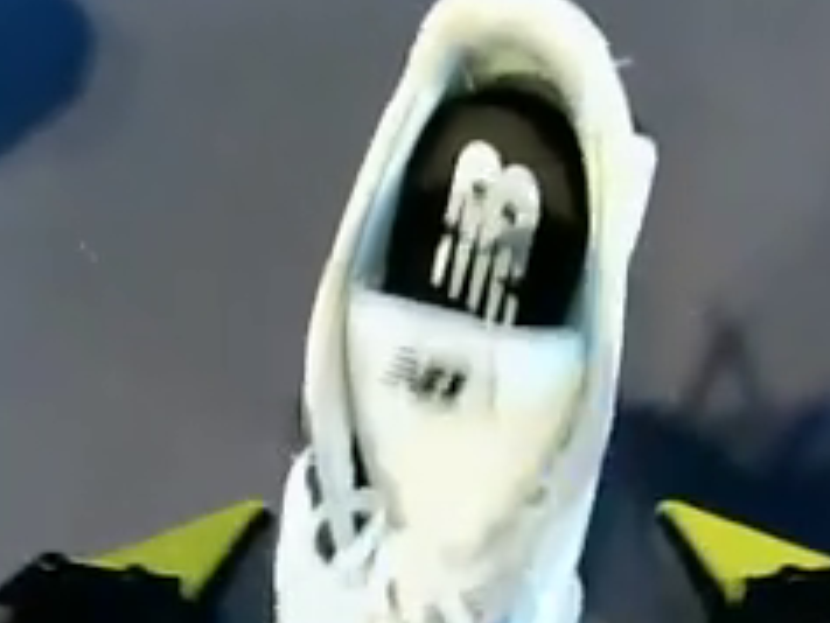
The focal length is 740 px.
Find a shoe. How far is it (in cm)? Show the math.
Position in the image: (457, 425)
Edges: (302, 381), (609, 433)
Apparent size = √((609 − 302)² + (433 − 381)²) = 311 px
Real size ≈ 7.7 cm
Depth = focal length × real size / apparent size = 740 × 7.7 / 311 = 18.3 cm
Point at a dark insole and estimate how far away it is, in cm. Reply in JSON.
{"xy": [488, 204], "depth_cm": 23.7}
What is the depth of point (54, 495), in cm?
27.9
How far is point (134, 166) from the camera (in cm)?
29.7
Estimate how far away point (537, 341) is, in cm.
16.9
